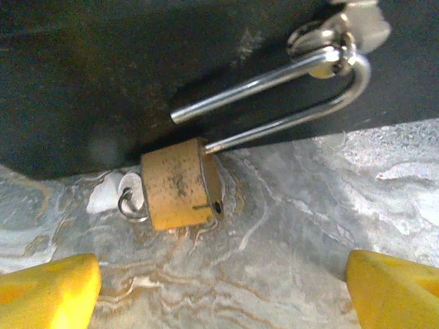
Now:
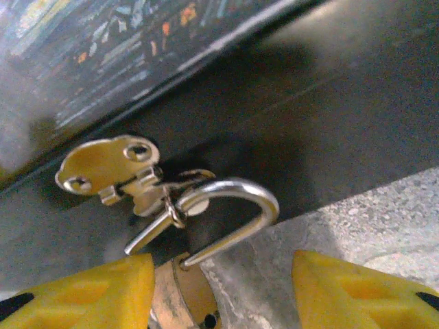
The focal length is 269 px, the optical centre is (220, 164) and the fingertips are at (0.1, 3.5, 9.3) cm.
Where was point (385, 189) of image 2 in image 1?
[407, 123]
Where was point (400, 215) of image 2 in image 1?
[420, 136]
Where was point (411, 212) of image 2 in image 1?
[428, 136]
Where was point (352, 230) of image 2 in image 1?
[383, 142]
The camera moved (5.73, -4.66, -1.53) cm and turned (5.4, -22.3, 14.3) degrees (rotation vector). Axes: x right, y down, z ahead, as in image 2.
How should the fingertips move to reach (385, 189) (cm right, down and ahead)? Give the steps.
Same point in image 1: (407, 123)
Lens distortion: small
Corrected for the turn = (407, 123) rotated by (-5.4, 22.3, -14.3) degrees = (600, 53)
Disparity in x = 600 - 385 = 215 px
Pixels from centre = 600 - 220 = 380 px
Depth = (focal length × move right - pixels from centre × move ahead) / disparity = (269 × 5.73 - 380 × (-1.53)) / 215 = (1541.37 - (-581.4)) / 215 = 2122.77 / 215 = 9.9 cm
Right of the camera = (x - centre x) × depth / focal length = (385 - 220) × 9.9 / 269 = 6.1 cm
Down from the camera = (y - centre y) × depth / focal length = (189 - 164) × 9.9 / 269 = 0.9 cm
From the fingertips = (right, down, depth) - fingertips = (6.1, 0.9, 9.9) - (0.1, 3.5, 9.3) = (6.0, -2.6, 0.6) cm
Between the fingers? no
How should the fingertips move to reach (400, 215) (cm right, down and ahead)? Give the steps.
Same point in image 1: (420, 136)
Lens distortion: small
Corrected for the turn = (420, 136) rotated by (-5.4, 22.3, -14.3) degrees = (636, 63)
Disparity in x = 636 - 400 = 236 px
Pixels from centre = 636 - 220 = 416 px
Depth = (focal length × move right - pixels from centre × move ahead) / disparity = (269 × 5.73 - 416 × (-1.53)) / 236 = (1541.37 - (-636.48)) / 236 = 2177.85 / 236 = 9.2 cm
Right of the camera = (x - centre x) × depth / focal length = (400 - 220) × 9.2 / 269 = 6.2 cm
Down from the camera = (y - centre y) × depth / focal length = (215 - 164) × 9.2 / 269 = 1.7 cm
From the fingertips = (right, down, depth) - fingertips = (6.2, 1.7, 9.2) - (0.1, 3.5, 9.3) = (6.1, -1.8, -0.1) cm
Between the fingers? no
